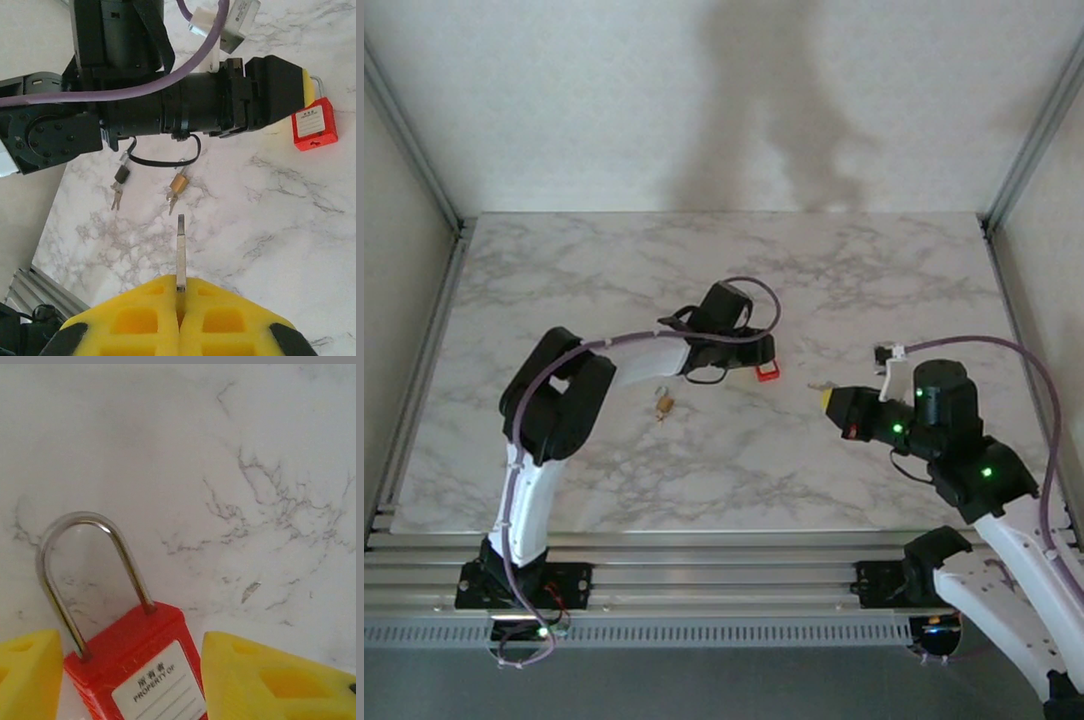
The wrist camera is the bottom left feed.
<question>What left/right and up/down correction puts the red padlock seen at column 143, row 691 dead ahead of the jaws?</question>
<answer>Move 3 mm to the right and 16 mm down.</answer>
